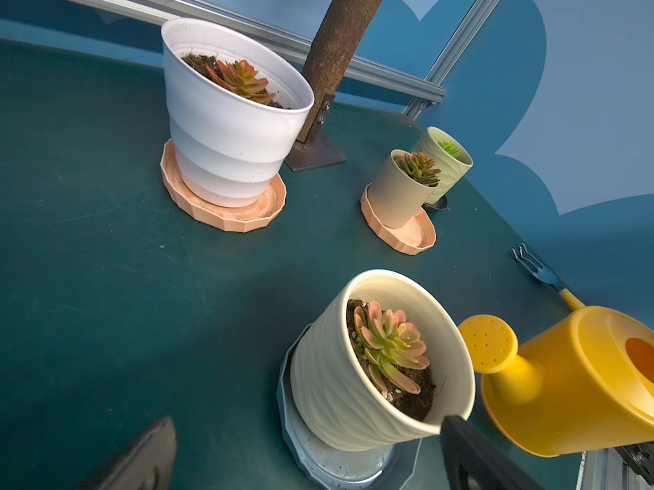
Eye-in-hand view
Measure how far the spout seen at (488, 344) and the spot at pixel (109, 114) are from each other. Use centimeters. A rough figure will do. Estimated: 43 cm.
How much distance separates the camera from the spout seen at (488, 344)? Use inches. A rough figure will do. The camera is 10 in from the spout seen at (488, 344).
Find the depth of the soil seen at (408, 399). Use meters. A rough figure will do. Roughly 0.19 m from the viewpoint.
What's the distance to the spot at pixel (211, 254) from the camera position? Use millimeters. Maybe 251 mm.
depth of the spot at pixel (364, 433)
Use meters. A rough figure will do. Approximately 0.16 m.
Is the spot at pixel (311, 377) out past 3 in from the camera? yes
